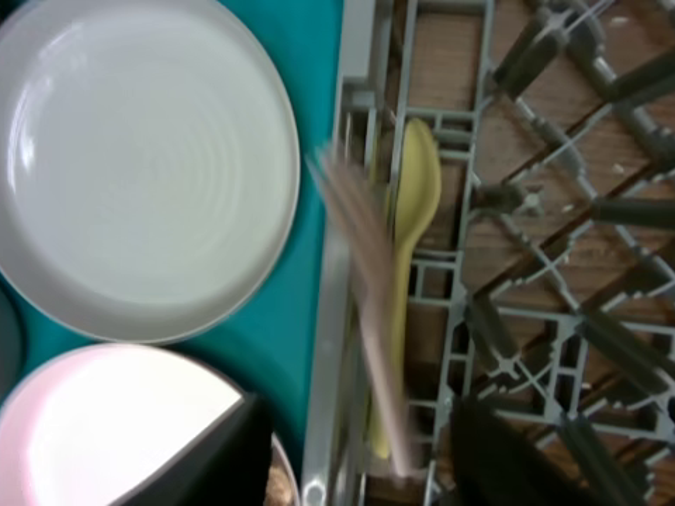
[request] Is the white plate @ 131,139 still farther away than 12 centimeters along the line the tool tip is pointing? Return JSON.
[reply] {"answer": true}
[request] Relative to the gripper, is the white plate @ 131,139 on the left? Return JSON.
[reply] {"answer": true}
